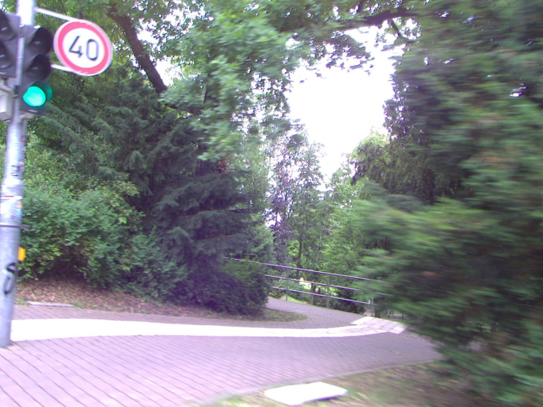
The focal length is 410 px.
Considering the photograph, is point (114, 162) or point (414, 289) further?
point (114, 162)

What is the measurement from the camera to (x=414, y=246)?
312 cm

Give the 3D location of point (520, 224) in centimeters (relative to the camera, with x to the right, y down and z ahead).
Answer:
(179, 15, 307)

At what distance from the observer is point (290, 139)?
6.56 m

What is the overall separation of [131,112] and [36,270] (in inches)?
143

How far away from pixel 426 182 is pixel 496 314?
16745 mm

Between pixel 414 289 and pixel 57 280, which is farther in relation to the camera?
pixel 57 280

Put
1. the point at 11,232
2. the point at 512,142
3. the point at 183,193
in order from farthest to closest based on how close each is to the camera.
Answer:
the point at 183,193
the point at 11,232
the point at 512,142

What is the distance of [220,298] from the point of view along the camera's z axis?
1049 centimetres

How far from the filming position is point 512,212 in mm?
3428

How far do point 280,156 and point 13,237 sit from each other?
39871 mm

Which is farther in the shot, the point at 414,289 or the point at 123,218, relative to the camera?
the point at 123,218

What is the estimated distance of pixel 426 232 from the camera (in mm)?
3117

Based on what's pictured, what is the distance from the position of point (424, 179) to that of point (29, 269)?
16921 mm

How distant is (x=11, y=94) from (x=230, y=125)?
3016 mm

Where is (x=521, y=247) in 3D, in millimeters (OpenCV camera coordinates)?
(1808, 313, 3083)

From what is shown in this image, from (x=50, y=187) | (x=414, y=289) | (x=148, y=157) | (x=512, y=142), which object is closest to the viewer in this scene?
(x=512, y=142)

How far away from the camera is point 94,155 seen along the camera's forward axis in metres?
9.40

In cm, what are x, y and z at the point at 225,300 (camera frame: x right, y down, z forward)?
(-121, 245, 1064)

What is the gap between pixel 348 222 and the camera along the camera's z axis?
32.3 metres

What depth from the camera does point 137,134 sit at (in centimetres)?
903

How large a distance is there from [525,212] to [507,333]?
113cm

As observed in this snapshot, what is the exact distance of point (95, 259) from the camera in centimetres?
765
